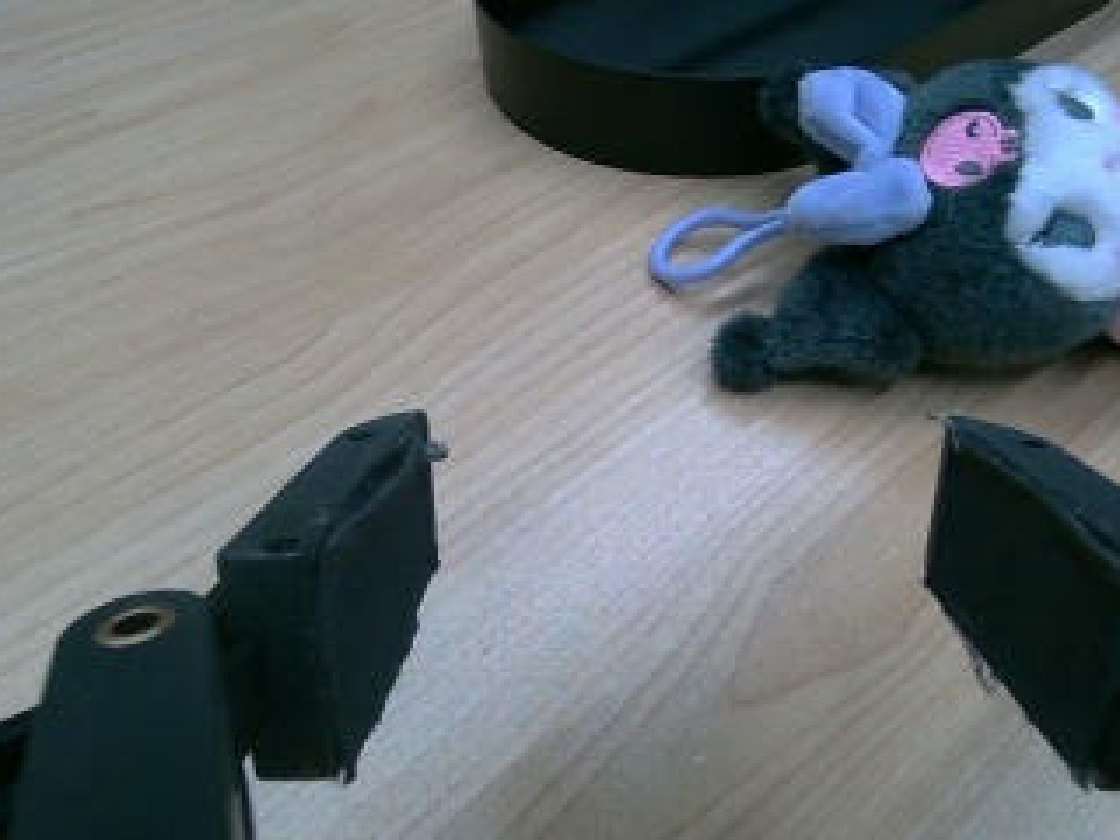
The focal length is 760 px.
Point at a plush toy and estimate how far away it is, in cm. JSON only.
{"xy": [988, 215], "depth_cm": 15.1}
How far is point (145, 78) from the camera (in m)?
0.272
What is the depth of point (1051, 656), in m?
0.077
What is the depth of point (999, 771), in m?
0.123
